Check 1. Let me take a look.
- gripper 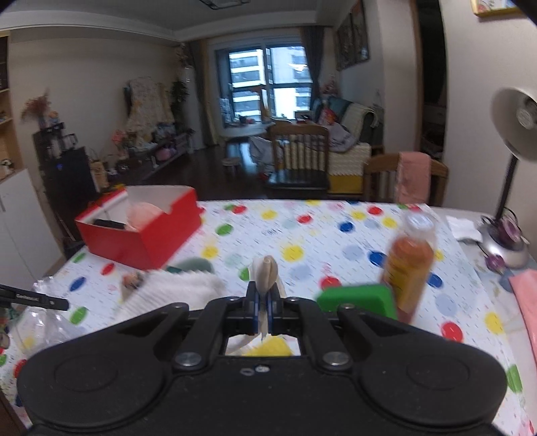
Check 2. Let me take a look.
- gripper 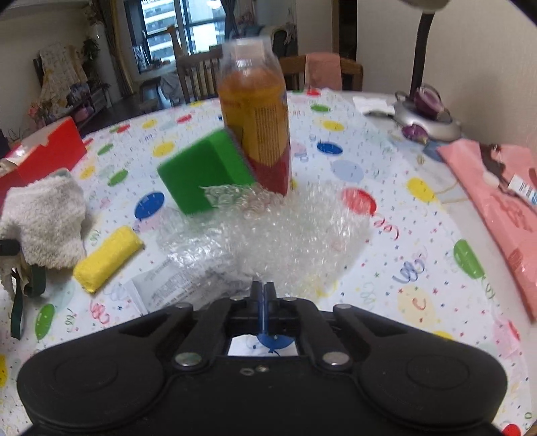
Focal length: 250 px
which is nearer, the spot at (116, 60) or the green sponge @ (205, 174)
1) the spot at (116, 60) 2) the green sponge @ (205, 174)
2) the green sponge @ (205, 174)
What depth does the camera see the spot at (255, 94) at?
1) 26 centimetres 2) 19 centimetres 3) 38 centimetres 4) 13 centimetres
2) 19 centimetres
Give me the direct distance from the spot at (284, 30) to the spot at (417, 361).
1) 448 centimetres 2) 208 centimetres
2) 208 centimetres
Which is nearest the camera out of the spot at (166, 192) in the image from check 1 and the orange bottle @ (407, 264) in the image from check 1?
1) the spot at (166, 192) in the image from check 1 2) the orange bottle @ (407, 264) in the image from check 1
2) the orange bottle @ (407, 264) in the image from check 1
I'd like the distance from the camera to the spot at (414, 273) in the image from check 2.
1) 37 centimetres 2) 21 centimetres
2) 21 centimetres
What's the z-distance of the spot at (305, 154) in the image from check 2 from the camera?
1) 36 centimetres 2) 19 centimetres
1) 36 centimetres
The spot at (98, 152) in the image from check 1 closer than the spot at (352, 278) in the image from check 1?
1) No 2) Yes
1) No
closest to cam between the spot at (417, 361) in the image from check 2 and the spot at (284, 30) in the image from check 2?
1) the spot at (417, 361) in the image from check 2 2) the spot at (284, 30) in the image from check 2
1) the spot at (417, 361) in the image from check 2
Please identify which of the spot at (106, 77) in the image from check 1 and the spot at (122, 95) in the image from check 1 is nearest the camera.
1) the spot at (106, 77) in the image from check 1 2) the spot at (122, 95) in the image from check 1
1) the spot at (106, 77) in the image from check 1
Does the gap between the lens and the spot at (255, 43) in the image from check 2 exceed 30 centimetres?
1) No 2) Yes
1) No
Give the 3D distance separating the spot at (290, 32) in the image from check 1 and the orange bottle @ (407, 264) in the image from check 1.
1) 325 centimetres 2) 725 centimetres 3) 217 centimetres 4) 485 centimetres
4) 485 centimetres
